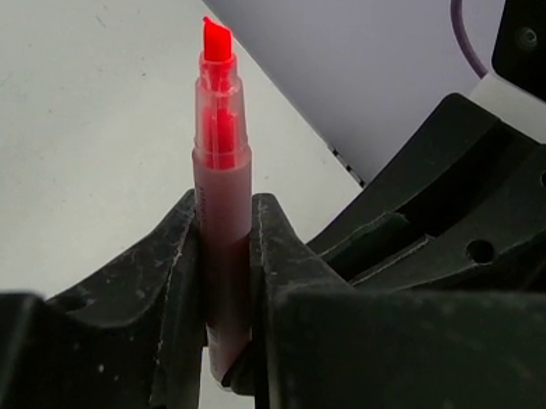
### How wide is the red highlighter, for grasping purposes?
10 mm

